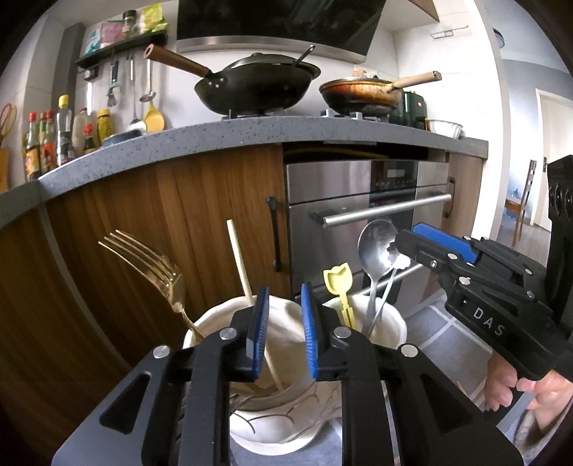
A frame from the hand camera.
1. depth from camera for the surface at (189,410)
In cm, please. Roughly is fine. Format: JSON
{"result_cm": 4}
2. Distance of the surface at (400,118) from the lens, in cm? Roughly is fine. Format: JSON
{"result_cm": 91}
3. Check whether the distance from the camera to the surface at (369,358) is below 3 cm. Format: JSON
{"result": false}
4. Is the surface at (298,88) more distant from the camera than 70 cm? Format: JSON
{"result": false}
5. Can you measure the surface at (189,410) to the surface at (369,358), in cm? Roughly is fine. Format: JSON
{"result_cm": 6}
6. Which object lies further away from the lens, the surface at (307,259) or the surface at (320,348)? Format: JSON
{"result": "surface at (307,259)"}
